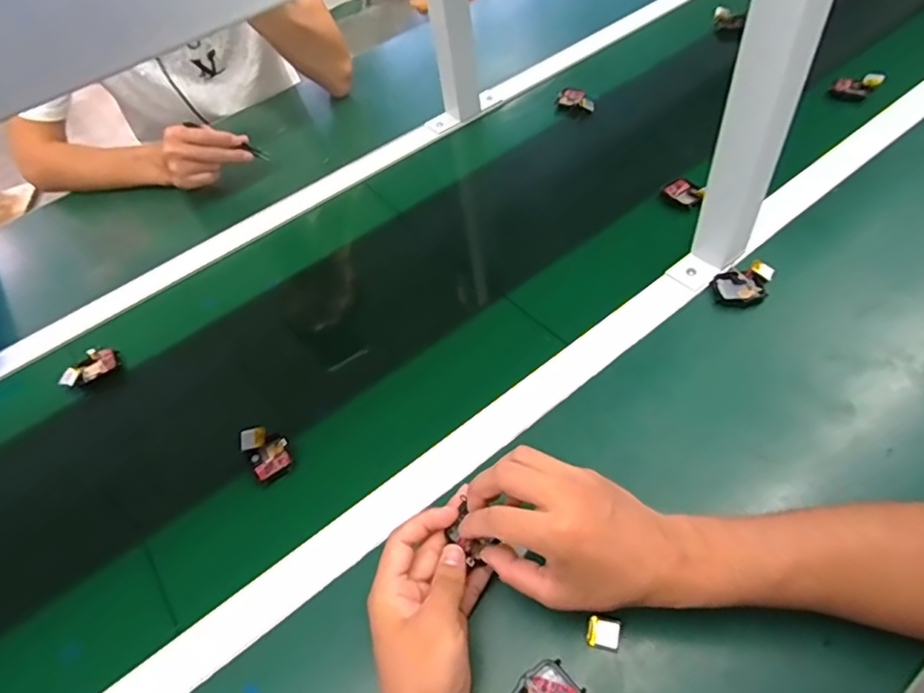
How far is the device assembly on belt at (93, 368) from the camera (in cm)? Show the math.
Endpoints: (58, 383), (118, 352)
Real span ≈ 7.4 cm
Apparent span = √((118 - 58)² + (383 - 352)²) = 68 px
Focal length ≈ 560 px
Depth = focal length · real span / apparent span = 560 · 7.4 / 68 = 60.9 cm
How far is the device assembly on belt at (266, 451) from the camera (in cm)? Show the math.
Endpoints: (253, 426), (281, 475)
Real span ≈ 5.2 cm
Apparent span = √((281 - 253)² + (475 - 426)²) = 56 px
Depth = focal length · real span / apparent span = 560 · 5.2 / 56 = 52.0 cm
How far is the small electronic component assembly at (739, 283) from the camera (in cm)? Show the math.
Endpoints: (713, 294), (775, 272)
Real span ≈ 6.5 cm
Apparent span = √((775 - 713)² + (294 - 272)²) = 66 px
Depth = focal length · real span / apparent span = 560 · 6.5 / 66 = 55.2 cm
